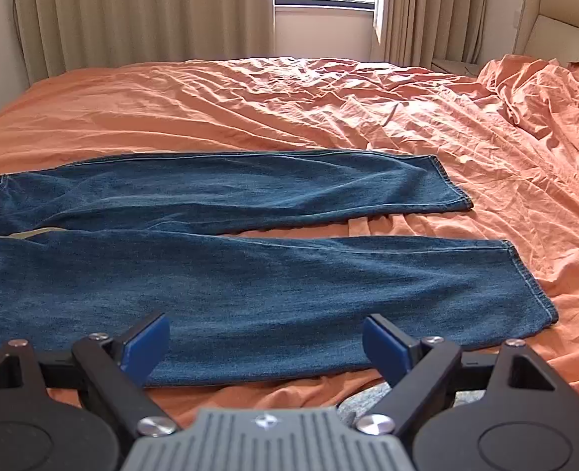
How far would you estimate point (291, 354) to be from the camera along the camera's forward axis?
1.151 feet

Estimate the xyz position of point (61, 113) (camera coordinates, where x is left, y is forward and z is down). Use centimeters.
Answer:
(61.1, 81.8, -32.8)

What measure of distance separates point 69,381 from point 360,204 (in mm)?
508

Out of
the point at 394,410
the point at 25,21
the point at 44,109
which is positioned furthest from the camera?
the point at 25,21

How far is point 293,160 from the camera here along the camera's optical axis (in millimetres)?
645

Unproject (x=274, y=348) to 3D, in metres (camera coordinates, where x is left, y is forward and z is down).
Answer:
(0.014, 0.356, 0.113)

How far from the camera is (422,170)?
65.4 cm

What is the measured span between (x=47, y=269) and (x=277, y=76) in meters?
0.861

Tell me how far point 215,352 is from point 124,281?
0.156m

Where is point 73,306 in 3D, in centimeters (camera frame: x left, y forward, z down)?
(25.0, 37.2, 8.4)

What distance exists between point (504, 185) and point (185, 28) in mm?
1571

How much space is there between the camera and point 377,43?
1.622 m

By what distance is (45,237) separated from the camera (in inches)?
16.55

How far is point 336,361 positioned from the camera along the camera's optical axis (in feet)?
1.083

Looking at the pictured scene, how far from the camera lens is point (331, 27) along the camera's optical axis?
1686 mm

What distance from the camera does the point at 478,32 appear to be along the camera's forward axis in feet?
5.341

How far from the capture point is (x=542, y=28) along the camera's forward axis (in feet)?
3.483

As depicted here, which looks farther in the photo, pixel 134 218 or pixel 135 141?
pixel 135 141

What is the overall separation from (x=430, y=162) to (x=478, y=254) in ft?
0.837

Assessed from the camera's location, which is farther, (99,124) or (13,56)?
(13,56)

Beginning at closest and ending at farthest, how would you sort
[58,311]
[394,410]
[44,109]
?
[394,410] → [58,311] → [44,109]

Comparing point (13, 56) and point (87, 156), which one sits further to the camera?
point (13, 56)

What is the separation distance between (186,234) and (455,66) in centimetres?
172.8
